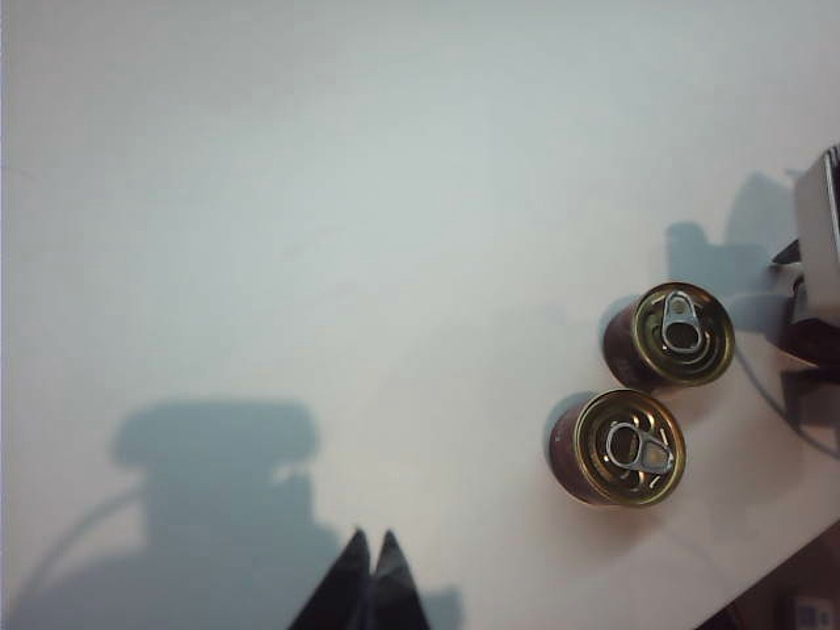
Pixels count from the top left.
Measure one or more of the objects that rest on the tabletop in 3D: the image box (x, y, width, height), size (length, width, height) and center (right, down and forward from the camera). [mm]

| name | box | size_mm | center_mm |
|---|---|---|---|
| small tin can | [549, 390, 136, 118] | [54, 51, 38] | [92, 66, 290] |

